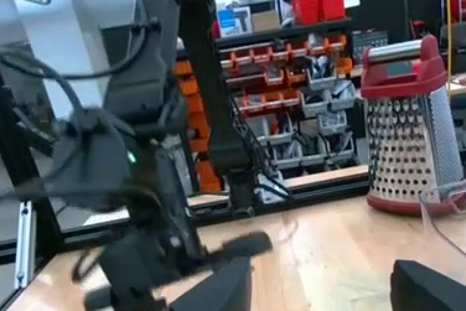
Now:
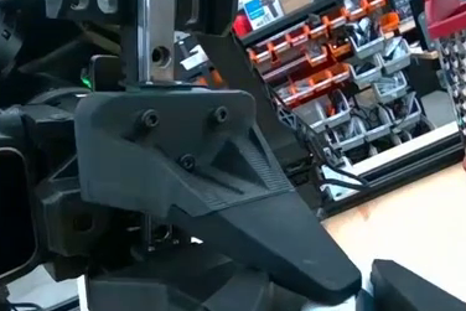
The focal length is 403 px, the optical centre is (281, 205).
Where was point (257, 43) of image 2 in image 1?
[221, 50]
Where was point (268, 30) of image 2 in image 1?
[235, 41]
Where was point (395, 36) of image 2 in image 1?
[346, 79]
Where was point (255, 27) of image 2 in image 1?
[224, 35]
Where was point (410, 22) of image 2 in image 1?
[361, 71]
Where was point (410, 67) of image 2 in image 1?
[353, 109]
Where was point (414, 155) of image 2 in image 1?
[334, 181]
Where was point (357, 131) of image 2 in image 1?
[295, 154]
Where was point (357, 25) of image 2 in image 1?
[315, 60]
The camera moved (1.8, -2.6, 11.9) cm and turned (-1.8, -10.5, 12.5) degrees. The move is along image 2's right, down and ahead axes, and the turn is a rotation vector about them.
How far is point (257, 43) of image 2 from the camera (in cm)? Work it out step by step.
Same point in image 1: (221, 50)
Lens distortion: small
Without the rotation = (221, 50) rotated by (1.8, 10.5, -12.5) degrees = (261, 47)
Parallax in x = 261 - 257 = 4 px, too small to triangulate
Estimated depth ≈ 208.9 cm
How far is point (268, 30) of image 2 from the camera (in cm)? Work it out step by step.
Same point in image 1: (235, 41)
Lens distortion: small
Without the rotation = (235, 41) rotated by (1.8, 10.5, -12.5) degrees = (273, 34)
Parallax in x = 273 - 268 = 5 px, too small to triangulate
Estimated depth ≈ 205.0 cm
